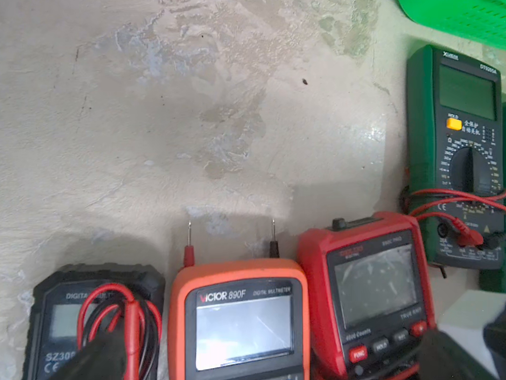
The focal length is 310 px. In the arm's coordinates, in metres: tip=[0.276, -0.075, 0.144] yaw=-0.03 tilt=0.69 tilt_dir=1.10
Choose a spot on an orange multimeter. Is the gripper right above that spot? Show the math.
Orange multimeter: at (240, 314)
Going straight down, the gripper lands at: (226, 290)
Offset right in the image ≈ 0.007 m
Offset up in the image ≈ -0.013 m
Image right, in the arm's axes = (cos(yaw), sin(yaw)) = (cos(-0.03), sin(-0.03)) = (1.000, -0.030)
Image up, in the arm's axes = (-sin(yaw), cos(yaw)) = (0.030, 1.000)
Move = offset right × image right + offset up × image up = 0.007 × (1.000, -0.030) + (-0.013) × (0.030, 1.000) = (0.007, -0.013) m
Target = tip + move = (0.276, -0.075) + (0.007, -0.013) = (0.283, -0.088) m
Distance to move = √(0.007² + (-0.013)²) = 0.015 m
Lined up (within 0.02 m)? 0.015 < 0.02, so yes
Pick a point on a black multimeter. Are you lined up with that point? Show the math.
Black multimeter: at (59, 295)
Going straight down, the gripper lands at: (226, 290)
Offset right in the image ≈ -0.084 m
Offset up in the image ≈ -0.001 m
Image right, in the arm's axes = (cos(yaw), sin(yaw)) = (cos(-0.03), sin(-0.03)) = (1.000, -0.030)
Image up, in the arm's axes = (-sin(yaw), cos(yaw)) = (0.030, 1.000)
Move = offset right × image right + offset up × image up = -0.084 × (1.000, -0.030) + (-0.001) × (0.030, 1.000) = (-0.084, 0.002) m
Target = tip + move = (0.276, -0.075) + (-0.084, 0.002) = (0.192, -0.073) m
Distance to move = √((-0.084)² + 0.002²) = 0.084 m
Lined up (within 0.02 m)? 0.084 ≥ 0.02, so no
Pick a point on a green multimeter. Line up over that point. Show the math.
Green multimeter: at (455, 133)
Going straight down, the gripper lands at: (226, 290)
Offset right in the image ≈ 0.182 m
Offset up in the image ≈ 0.100 m
Image right, in the arm's axes = (cos(yaw), sin(yaw)) = (cos(-0.03), sin(-0.03)) = (1.000, -0.030)
Image up, in the arm's axes = (-sin(yaw), cos(yaw)) = (0.030, 1.000)
Move = offset right × image right + offset up × image up = 0.182 × (1.000, -0.030) + 0.100 × (0.030, 1.000) = (0.185, 0.095) m
Target = tip + move = (0.276, -0.075) + (0.185, 0.095) = (0.461, 0.020) m
Distance to move = √(0.185² + 0.095²) = 0.208 m
Lined up already (within 0.02 m)? 0.208 ≥ 0.02, so no
